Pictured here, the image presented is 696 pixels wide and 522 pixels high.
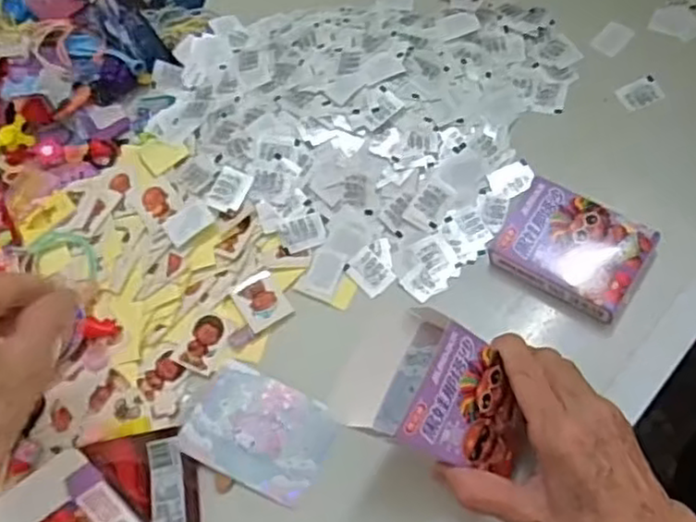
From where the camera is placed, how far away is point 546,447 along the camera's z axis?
334 mm

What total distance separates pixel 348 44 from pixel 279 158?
10.4cm

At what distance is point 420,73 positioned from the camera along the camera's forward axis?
0.52m

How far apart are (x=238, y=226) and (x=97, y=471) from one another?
178 millimetres

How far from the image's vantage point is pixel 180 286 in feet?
1.64

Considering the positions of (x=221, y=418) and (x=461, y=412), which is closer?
(x=461, y=412)

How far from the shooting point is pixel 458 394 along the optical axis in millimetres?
364

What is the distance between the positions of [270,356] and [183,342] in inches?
2.37

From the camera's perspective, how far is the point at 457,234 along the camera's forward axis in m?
0.48

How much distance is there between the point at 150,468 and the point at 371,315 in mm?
166

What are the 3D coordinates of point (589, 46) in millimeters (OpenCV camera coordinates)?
(189, -168, 526)

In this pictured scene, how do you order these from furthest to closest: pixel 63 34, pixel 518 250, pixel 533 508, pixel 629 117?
pixel 63 34, pixel 629 117, pixel 518 250, pixel 533 508

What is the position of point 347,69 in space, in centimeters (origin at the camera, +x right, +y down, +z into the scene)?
(0.1, -14.1, 51.9)

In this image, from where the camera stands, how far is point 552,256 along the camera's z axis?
0.44 m

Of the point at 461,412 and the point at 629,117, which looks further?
the point at 629,117

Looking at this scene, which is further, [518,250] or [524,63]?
[524,63]

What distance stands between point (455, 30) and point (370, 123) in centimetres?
11.4

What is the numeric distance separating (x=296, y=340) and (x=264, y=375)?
30 mm

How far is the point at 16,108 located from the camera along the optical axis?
589 millimetres

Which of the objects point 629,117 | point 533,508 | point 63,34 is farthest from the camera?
point 63,34

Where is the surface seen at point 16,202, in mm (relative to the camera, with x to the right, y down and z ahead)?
(-243, -44, 559)

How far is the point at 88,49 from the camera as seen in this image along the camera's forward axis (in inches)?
23.36

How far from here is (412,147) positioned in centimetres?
49.7
